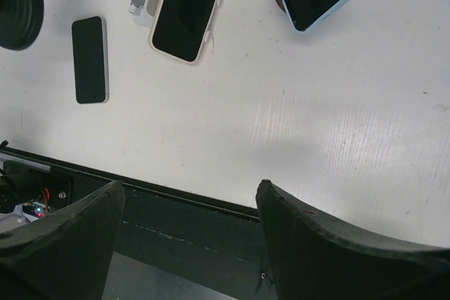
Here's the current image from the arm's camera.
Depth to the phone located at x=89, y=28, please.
around 46.5 cm
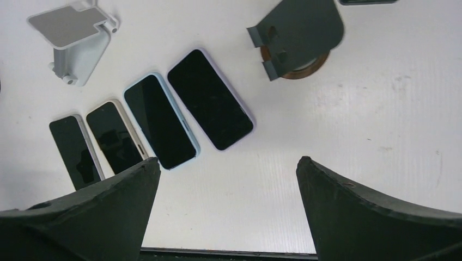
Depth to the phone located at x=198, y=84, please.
around 35.1 cm
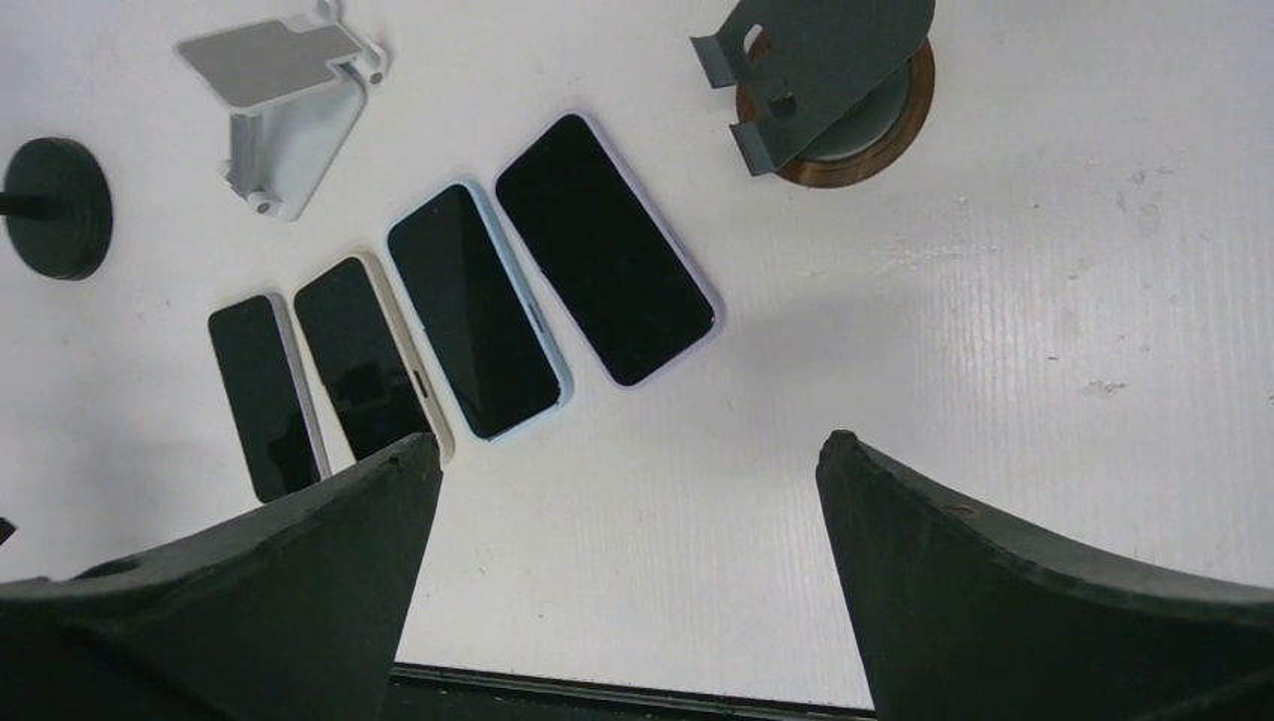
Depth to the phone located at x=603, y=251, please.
around 36.1 cm
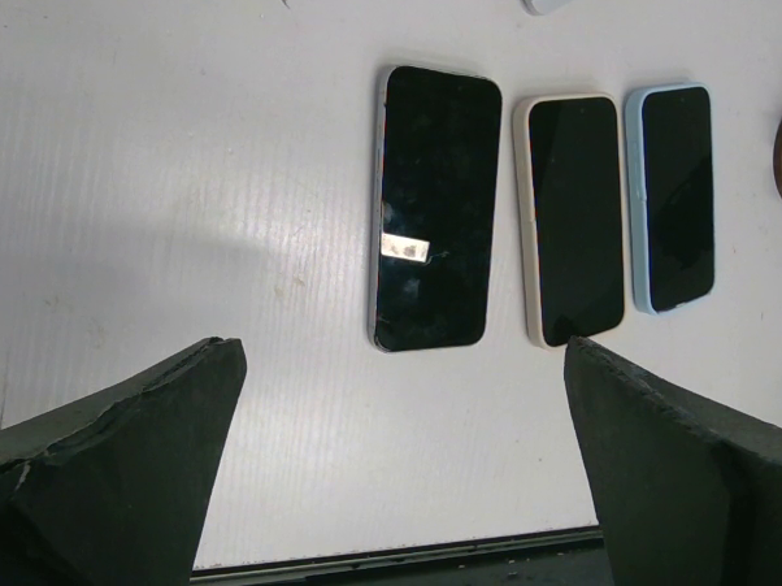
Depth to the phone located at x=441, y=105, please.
around 28.7 cm
